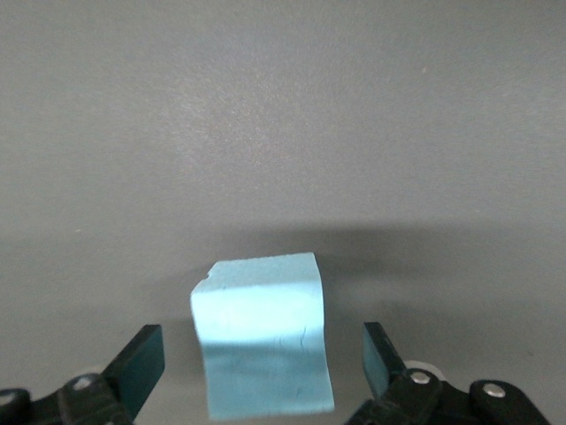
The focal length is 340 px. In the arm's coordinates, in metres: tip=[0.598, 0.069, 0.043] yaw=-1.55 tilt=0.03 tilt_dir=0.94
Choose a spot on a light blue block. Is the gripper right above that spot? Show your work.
Light blue block: pixel (258, 309)
Spot straight below the gripper: (264, 346)
Offset right in the image ≈ 0.001 m
Offset up in the image ≈ 0.025 m
Image right, in the arm's axes = (cos(yaw), sin(yaw)) = (cos(-1.55), sin(-1.55)) = (0.021, -1.000)
Image up, in the arm's axes = (-sin(yaw), cos(yaw)) = (1.000, 0.021)
Move = offset right × image right + offset up × image up = 0.001 × (0.021, -1.000) + 0.025 × (1.000, 0.021) = (0.025, 0.000) m
Goal = tip + move = (0.598, 0.069) + (0.025, 0.000) = (0.623, 0.069) m
Length of the move = √(0.025² + 0.000²) = 0.025 m
Lined up (within 0.02 m)? 0.025 ≥ 0.02, so no
